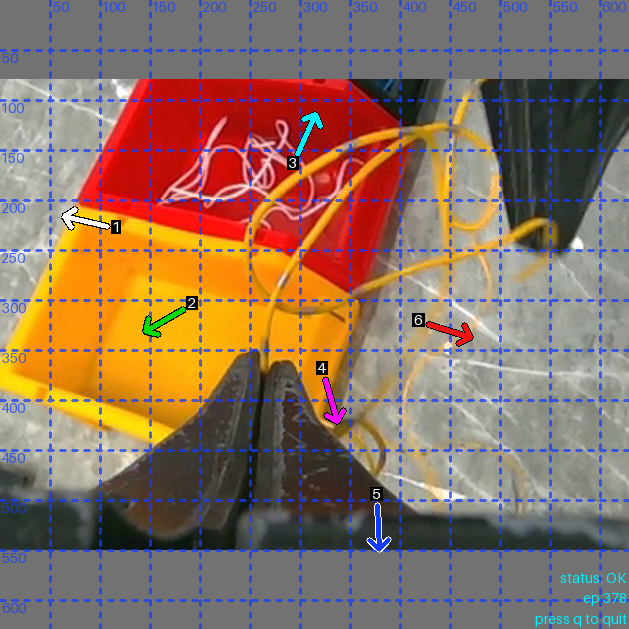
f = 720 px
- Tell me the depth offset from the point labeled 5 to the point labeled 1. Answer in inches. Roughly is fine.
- about 20 inches
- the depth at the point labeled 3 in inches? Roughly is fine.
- about 18 inches
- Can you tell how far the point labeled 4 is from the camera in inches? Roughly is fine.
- about 17 inches
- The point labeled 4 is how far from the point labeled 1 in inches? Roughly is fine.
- about 10 inches
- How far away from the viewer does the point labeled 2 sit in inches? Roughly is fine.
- about 19 inches
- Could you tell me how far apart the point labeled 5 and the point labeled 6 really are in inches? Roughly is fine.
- about 17 inches
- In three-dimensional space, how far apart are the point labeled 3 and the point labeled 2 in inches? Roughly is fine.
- about 7 inches
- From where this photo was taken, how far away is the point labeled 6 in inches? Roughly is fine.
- about 18 inches
